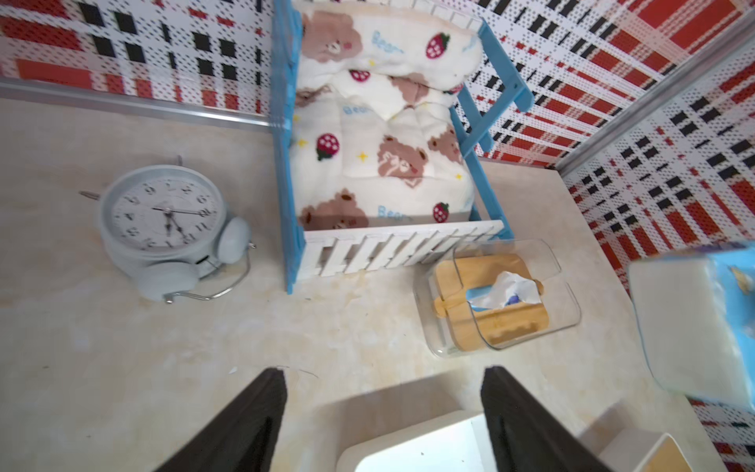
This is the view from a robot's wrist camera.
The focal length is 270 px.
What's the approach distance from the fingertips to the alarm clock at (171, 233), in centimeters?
17.3
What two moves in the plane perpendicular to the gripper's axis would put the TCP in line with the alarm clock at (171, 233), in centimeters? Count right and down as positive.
[-20.9, 3.1]
